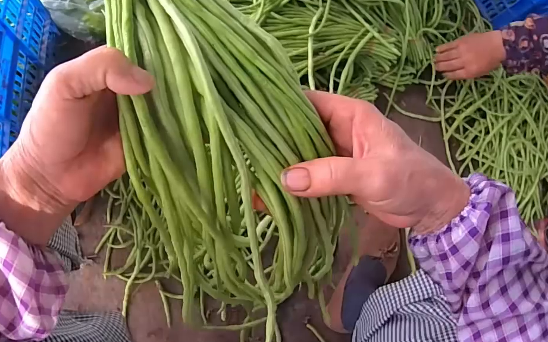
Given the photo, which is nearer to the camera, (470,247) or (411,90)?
(470,247)

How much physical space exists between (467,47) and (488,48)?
0.052m

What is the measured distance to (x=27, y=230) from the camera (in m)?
0.176

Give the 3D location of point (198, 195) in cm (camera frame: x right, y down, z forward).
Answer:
(-4.7, 1.5, 22.6)

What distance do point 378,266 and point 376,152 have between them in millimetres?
399

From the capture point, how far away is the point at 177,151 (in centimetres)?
21.1

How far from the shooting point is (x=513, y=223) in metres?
0.201

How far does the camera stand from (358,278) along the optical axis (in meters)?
0.583

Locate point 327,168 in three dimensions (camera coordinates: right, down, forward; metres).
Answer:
(0.031, -0.002, 0.208)

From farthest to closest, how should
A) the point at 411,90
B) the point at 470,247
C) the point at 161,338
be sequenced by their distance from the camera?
the point at 411,90 > the point at 161,338 > the point at 470,247

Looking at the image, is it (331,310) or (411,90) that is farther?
(411,90)

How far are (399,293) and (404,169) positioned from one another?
0.232 metres

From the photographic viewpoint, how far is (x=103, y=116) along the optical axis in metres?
0.201

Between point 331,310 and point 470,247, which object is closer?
point 470,247

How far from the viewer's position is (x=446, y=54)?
2.199 feet

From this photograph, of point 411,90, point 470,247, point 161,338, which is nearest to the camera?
point 470,247

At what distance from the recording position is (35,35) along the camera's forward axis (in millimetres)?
476

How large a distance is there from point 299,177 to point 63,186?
0.449 ft

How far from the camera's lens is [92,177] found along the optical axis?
0.193 m

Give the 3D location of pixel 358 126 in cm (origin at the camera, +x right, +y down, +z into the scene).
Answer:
(5.4, -2.8, 22.3)

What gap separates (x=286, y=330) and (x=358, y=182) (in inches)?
19.48

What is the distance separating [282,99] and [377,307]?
0.983ft

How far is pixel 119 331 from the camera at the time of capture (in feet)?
1.104
